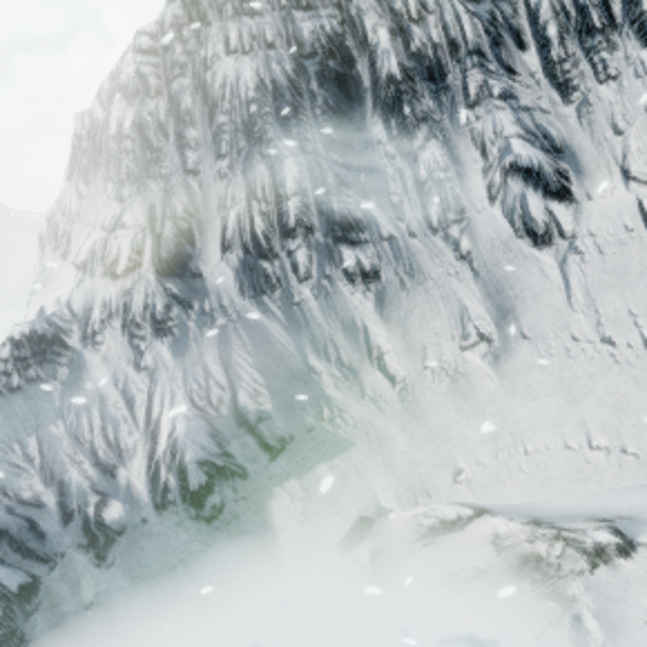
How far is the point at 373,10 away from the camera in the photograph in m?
8.01

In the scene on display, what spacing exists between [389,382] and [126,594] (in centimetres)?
265

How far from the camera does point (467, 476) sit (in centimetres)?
514

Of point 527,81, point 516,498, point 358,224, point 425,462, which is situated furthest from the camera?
point 527,81

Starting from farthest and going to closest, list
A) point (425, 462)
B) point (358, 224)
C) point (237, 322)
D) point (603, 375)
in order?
point (358, 224)
point (237, 322)
point (603, 375)
point (425, 462)

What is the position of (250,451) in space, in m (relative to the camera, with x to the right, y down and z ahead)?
(-0.58, 0.97, 5.43)

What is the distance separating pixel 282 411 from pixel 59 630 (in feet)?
7.65

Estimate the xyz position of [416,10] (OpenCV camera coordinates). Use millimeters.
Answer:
(932, -3393, 7974)

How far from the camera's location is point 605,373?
5697 millimetres

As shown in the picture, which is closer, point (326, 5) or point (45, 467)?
point (45, 467)

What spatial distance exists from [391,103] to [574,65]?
175 cm

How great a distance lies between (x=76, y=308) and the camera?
21.8 feet

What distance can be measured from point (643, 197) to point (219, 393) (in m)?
3.95

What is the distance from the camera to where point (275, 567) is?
4.67 metres

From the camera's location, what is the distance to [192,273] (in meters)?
6.71

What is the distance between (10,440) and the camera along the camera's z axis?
17.8ft

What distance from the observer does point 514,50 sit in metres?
7.79

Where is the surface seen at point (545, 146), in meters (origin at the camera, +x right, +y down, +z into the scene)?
(1.99, -1.67, 7.19)

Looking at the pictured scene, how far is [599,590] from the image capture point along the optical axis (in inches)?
154

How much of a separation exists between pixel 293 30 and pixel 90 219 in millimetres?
3054

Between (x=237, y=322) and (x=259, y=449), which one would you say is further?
(x=237, y=322)

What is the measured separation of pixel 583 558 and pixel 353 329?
2.84 meters
